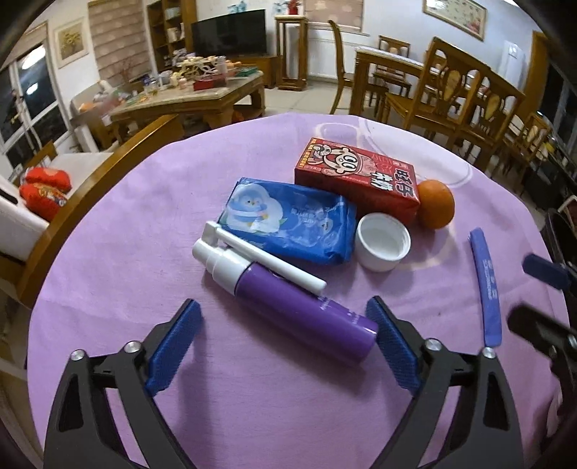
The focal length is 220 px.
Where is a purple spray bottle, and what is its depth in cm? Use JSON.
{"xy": [287, 297], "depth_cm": 10.4}
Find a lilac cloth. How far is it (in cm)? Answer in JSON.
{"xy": [251, 398], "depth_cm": 9.2}
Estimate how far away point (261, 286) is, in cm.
10.8
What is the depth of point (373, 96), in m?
2.173
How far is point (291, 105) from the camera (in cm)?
210.2
